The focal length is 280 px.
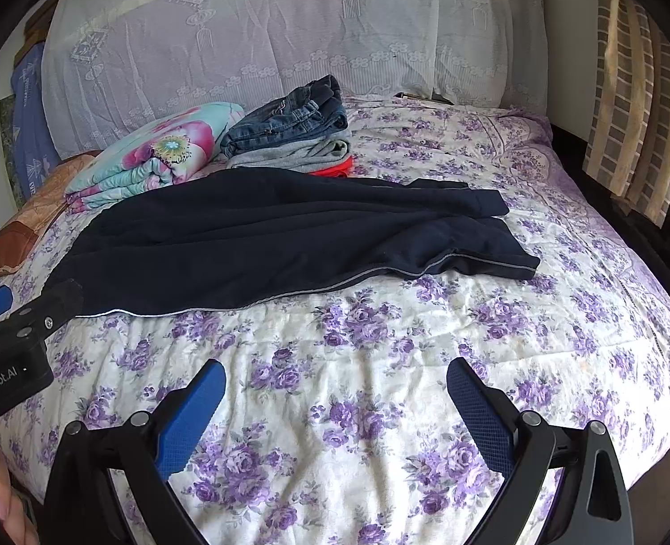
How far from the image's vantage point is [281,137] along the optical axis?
1.406ft

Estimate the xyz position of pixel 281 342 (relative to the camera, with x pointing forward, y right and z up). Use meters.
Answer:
(0.231, -0.047, -0.060)

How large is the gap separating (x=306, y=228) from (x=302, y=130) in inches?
8.86

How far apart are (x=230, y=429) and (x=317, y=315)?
0.13 meters

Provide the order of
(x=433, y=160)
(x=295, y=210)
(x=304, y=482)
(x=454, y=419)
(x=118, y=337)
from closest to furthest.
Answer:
1. (x=304, y=482)
2. (x=454, y=419)
3. (x=118, y=337)
4. (x=295, y=210)
5. (x=433, y=160)

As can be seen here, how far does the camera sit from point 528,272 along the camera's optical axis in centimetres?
27.1

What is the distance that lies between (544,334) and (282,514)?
0.937 ft

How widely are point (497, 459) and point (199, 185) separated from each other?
47.5 centimetres

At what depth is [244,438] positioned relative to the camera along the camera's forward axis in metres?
0.16

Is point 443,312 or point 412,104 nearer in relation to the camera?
point 443,312

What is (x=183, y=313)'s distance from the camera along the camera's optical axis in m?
0.26

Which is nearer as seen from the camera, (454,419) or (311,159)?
(454,419)

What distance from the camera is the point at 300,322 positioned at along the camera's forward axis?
24.8cm

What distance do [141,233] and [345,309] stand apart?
0.31m

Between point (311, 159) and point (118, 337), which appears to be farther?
point (311, 159)

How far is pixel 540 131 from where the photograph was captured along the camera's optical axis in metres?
0.58

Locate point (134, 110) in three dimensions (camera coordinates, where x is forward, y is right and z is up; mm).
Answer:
(636, -696, 574)

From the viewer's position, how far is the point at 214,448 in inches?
6.10

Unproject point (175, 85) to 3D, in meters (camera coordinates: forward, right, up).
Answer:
(0.619, -0.509, 0.604)

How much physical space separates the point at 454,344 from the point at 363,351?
3.28 inches

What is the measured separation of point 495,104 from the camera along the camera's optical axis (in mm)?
645

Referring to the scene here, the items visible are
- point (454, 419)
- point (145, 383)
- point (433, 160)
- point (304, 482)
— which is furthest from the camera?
point (433, 160)

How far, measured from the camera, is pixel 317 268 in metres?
0.29
